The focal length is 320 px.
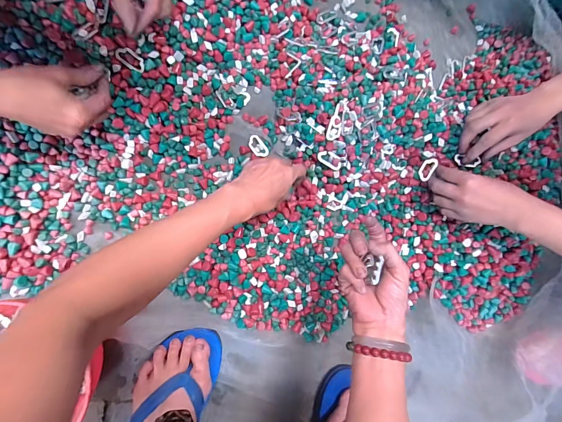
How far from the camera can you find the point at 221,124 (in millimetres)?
505

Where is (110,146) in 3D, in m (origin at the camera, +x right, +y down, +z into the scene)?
(-0.249, -0.094, 0.470)

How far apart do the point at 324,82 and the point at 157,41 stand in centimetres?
24.9

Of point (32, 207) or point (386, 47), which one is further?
point (386, 47)

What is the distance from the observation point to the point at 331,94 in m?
0.498

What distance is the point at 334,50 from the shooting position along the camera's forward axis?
51.6 centimetres

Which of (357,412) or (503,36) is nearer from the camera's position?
(357,412)

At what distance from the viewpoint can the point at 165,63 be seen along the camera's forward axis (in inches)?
17.59

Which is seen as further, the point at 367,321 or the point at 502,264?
the point at 502,264

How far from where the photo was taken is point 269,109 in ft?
1.692

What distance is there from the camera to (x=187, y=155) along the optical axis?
0.496 metres

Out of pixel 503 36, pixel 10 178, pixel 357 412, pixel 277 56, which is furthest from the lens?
pixel 503 36

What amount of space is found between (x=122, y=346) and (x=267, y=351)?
213 millimetres

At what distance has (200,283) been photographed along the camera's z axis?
1.591 feet

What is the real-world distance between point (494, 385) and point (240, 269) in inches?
18.84

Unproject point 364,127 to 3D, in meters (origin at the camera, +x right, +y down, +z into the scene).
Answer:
(0.128, -0.129, 0.498)

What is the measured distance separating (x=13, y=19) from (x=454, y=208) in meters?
0.651

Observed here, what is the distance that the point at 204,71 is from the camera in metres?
0.475

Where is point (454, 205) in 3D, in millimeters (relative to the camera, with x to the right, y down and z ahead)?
(252, -8, 469)

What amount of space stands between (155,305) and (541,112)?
0.618 meters

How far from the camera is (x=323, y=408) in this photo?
49.0cm

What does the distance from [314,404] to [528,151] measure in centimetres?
52.5

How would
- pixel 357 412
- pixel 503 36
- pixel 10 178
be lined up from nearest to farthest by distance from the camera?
pixel 357 412, pixel 10 178, pixel 503 36
